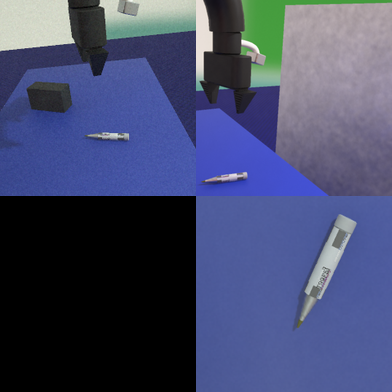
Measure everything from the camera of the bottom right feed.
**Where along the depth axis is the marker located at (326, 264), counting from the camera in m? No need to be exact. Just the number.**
0.27

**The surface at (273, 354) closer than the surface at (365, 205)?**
nope

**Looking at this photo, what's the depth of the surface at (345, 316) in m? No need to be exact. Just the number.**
0.30

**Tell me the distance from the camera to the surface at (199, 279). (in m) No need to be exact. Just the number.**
0.31

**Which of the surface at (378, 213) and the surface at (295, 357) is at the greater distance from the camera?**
surface at (295, 357)

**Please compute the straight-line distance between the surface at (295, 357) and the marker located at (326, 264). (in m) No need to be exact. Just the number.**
0.10

